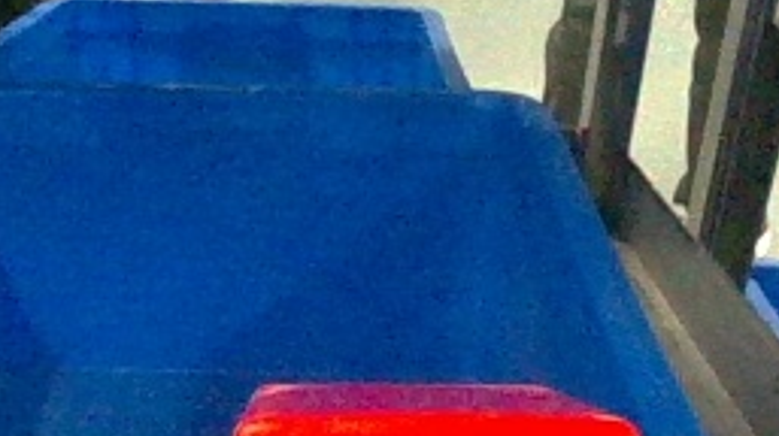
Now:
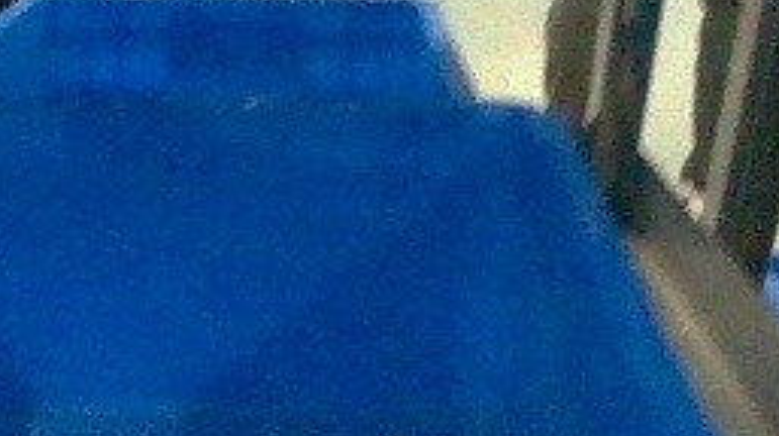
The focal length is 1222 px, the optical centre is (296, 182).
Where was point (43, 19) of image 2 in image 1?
[65, 21]
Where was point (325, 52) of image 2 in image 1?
[332, 60]
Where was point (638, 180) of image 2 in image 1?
[626, 184]
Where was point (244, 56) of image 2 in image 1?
[254, 61]
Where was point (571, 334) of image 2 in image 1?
[549, 294]
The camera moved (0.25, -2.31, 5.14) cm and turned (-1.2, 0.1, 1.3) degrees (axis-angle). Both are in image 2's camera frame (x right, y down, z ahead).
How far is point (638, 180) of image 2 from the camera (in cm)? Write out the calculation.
Match in image 1: (626, 184)
Lens distortion: small
Corrected for the turn = (626, 184) rotated by (1.2, -0.1, -1.3) degrees = (623, 151)
Shift in y = 151 - 180 = -29 px
Pixels from centre = 151 - 182 = -31 px
Depth = (focal length · move down - pixels from centre · move ahead) / shift = (1222 · (-2.31) - (-31) · 5.14) / (-29) = (-2822.82 - (-159.34)) / (-29) = -2663.48 / (-29) = 91.8 cm
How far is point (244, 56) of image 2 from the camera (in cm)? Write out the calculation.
Match in image 1: (254, 61)
Lens distortion: small
Corrected for the turn = (254, 61) rotated by (1.2, -0.1, -1.3) degrees = (249, 36)
Shift in y = 36 - 56 = -20 px
Pixels from centre = 36 - 182 = -146 px
Depth = (focal length · move down - pixels from centre · move ahead) / shift = (1222 · (-2.31) - (-146) · 5.14) / (-20) = (-2822.82 - (-750.44)) / (-20) = -2072.38 / (-20) = 103.6 cm
